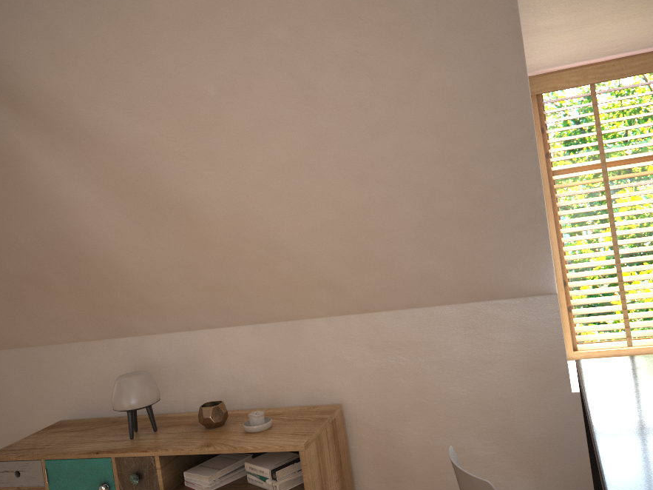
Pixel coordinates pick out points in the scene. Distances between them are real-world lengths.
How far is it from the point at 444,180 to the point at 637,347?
5.87 feet

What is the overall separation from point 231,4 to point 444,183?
1037 mm

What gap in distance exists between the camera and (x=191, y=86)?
86.1 inches

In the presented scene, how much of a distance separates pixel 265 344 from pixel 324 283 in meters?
0.60

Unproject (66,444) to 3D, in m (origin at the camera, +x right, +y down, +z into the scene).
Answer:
(-1.33, 1.02, 3.39)

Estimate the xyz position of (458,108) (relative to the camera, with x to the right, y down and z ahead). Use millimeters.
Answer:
(441, -454, 2170)

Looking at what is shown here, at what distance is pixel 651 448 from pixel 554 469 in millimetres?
1661

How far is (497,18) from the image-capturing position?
1879mm

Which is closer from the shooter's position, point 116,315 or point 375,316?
point 375,316

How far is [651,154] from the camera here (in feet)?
11.0

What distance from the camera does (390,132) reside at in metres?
2.29

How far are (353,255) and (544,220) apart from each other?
83cm

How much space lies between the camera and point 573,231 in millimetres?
3499

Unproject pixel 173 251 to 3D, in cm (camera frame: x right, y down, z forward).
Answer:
(-70, 3, 301)

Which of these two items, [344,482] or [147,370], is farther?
[147,370]

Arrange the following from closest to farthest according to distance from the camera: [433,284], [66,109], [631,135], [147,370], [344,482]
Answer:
[66,109], [433,284], [344,482], [631,135], [147,370]

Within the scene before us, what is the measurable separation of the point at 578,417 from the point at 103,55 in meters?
2.54

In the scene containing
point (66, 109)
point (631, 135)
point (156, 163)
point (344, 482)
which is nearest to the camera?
point (66, 109)

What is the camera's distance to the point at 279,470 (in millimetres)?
2904

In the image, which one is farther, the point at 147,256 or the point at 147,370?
the point at 147,370

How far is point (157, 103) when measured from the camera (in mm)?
2263

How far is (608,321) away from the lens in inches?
142

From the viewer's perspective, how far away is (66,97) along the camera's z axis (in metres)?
2.28
